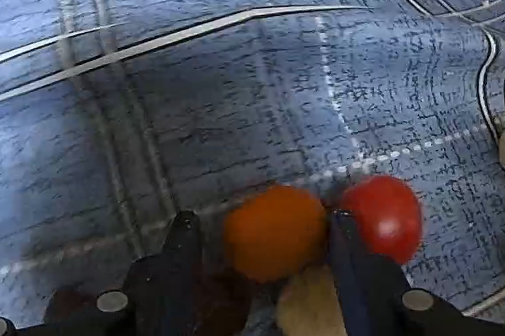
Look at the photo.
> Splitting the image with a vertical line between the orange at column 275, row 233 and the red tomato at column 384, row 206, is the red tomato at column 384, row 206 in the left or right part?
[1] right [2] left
[1] right
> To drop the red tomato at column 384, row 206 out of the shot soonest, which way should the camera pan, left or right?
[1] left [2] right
[1] left
